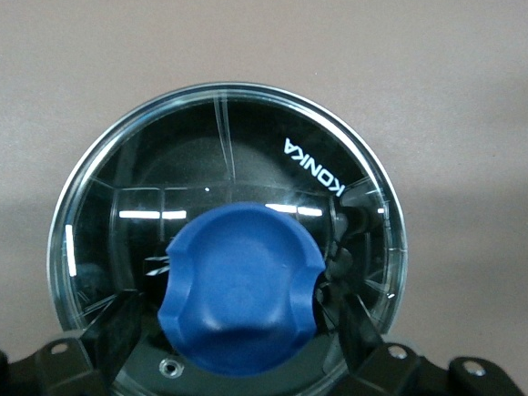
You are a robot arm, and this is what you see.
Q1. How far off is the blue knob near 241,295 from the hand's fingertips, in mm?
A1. 45 millimeters.

